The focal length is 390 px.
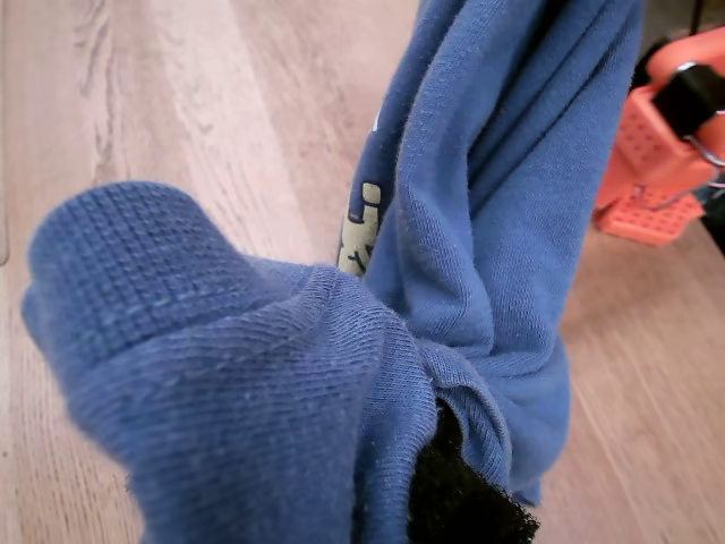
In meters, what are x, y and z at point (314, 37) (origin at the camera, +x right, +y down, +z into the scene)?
(-0.046, -0.209, 0.358)

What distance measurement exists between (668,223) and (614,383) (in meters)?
0.128

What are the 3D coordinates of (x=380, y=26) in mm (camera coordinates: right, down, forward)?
(14, -228, 372)

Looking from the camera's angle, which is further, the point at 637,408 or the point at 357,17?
the point at 357,17

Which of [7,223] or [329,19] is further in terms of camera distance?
[329,19]

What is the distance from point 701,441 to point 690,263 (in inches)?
5.03

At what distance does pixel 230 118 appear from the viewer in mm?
314

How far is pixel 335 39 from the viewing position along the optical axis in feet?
1.180

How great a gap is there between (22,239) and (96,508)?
178mm

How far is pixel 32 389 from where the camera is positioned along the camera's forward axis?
0.749 ft

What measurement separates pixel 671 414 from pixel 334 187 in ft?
0.898

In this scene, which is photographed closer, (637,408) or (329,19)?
(637,408)

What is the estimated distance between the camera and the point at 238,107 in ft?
1.048

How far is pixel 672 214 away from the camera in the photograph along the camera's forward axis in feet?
0.950

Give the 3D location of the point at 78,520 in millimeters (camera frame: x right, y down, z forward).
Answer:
(-153, 135, 207)

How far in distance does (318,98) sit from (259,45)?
0.077 meters

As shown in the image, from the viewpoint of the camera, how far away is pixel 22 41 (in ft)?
1.064

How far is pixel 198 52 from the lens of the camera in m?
0.338

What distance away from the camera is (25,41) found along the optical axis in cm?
32.5

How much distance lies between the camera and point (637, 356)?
26.2cm

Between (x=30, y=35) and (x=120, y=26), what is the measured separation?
7.5 cm
